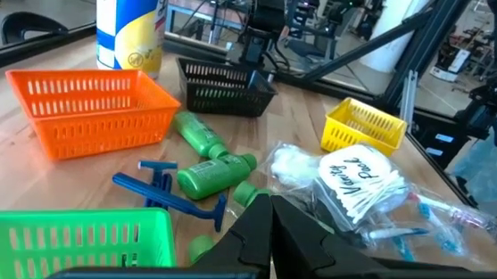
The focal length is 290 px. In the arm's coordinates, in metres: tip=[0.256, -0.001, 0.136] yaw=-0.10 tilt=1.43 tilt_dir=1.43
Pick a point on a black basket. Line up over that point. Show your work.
Black basket: pixel (226, 89)
Where the gripper would land: below the picture
Gap right in the picture ≈ -0.023 m
Gap up in the picture ≈ 0.362 m
Picture right, in the arm's axes = (cos(yaw), sin(yaw)) = (cos(-0.10), sin(-0.10)) = (0.995, -0.100)
Picture up, in the arm's axes = (-sin(yaw), cos(yaw)) = (0.100, 0.995)
Move = gap right × picture right + gap up × picture up = -0.023 × (0.995, -0.100) + 0.362 × (0.100, 0.995) = (0.013, 0.362) m
Target = tip + move = (0.256, -0.001) + (0.013, 0.362) = (0.269, 0.361) m
Length of the move = √(0.013² + 0.362²) = 0.362 m
Already lined up (within 0.02 m)? 0.362 ≥ 0.02, so no
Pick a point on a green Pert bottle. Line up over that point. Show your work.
Green Pert bottle: pixel (245, 192)
Where the gripper would land: below the picture
Gap right in the picture ≈ 0.017 m
Gap up in the picture ≈ 0.150 m
Picture right, in the arm's axes = (cos(yaw), sin(yaw)) = (cos(-0.10), sin(-0.10)) = (0.995, -0.100)
Picture up, in the arm's axes = (-sin(yaw), cos(yaw)) = (0.100, 0.995)
Move = gap right × picture right + gap up × picture up = 0.017 × (0.995, -0.100) + 0.150 × (0.100, 0.995) = (0.032, 0.148) m
Target = tip + move = (0.256, -0.001) + (0.032, 0.148) = (0.288, 0.147) m
Length of the move = √(0.032² + 0.148²) = 0.151 m
Already lined up (within 0.02 m)? 0.151 ≥ 0.02, so no
